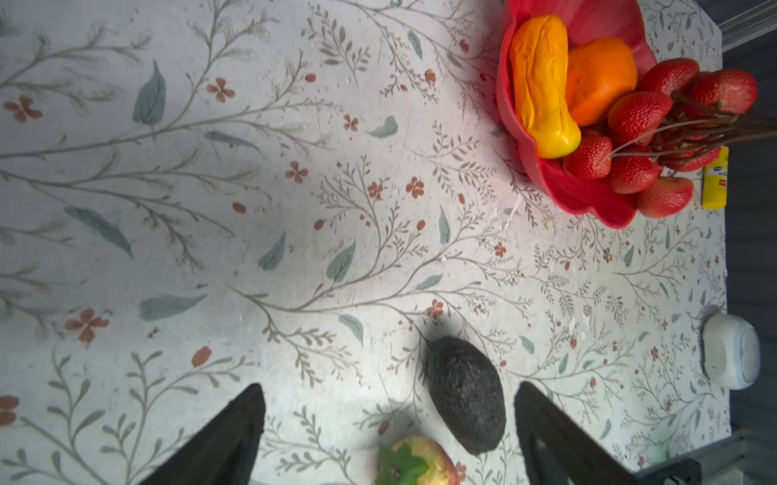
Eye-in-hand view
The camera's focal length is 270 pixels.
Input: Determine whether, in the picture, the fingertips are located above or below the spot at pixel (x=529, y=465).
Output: above
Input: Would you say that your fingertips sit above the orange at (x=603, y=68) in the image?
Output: no
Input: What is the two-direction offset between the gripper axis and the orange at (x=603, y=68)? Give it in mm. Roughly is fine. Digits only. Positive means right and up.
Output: +193, +109
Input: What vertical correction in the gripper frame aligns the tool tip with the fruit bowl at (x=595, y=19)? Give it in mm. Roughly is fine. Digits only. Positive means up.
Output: +159
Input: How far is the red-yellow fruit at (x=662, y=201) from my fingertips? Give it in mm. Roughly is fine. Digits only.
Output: 303
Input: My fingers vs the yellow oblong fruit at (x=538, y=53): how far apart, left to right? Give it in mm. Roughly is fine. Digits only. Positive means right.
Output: +135
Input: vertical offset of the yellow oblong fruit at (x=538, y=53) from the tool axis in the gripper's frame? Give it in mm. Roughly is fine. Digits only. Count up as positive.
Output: +120
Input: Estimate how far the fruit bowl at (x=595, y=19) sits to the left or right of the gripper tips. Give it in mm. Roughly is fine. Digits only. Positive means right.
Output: +229
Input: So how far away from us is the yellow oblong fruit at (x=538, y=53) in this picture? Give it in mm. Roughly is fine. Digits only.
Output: 240
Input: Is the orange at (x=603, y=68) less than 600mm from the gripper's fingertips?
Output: yes
